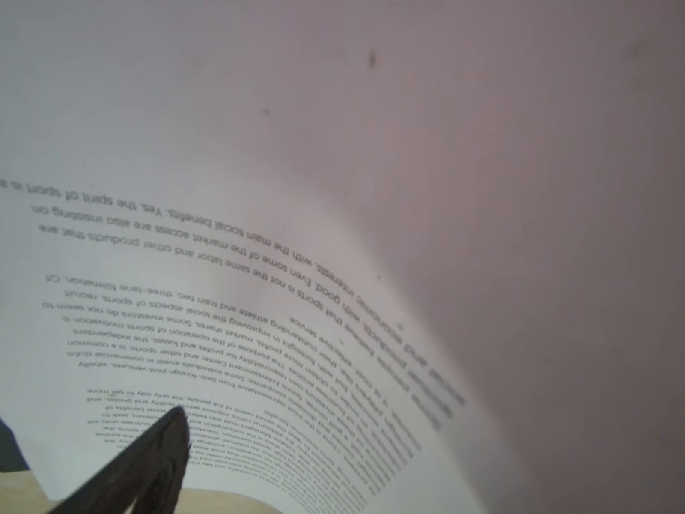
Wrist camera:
**Question:** The surface at (305, 342) is it farther from camera than the surface at (532, 40)?
**Answer:** yes

**Question:** At what distance from the camera does the surface at (166, 58) appear? Tell me briefly.
**Answer:** Around 0.067 meters.

**Question:** How far from the surface at (4, 82) is the surface at (305, 342)? Tell me briefly.
**Answer:** Close to 0.116 meters.

**Question:** The surface at (128, 216) is how far from the camera? Answer in a sentence.
**Answer:** It's roughly 0.087 meters from the lens.

**Question:** What is the depth value of the surface at (4, 82)? Tell me briefly.
**Answer:** Around 0.065 meters.

**Question:** Can you see whether the surface at (227, 275) or the surface at (334, 35) is farther from the camera? Answer in a sentence.
**Answer:** That would be the surface at (227, 275).

**Question:** How far is the surface at (334, 35) to the surface at (166, 58)? Tell me briefly.
**Answer:** Estimated: 0.040 meters.

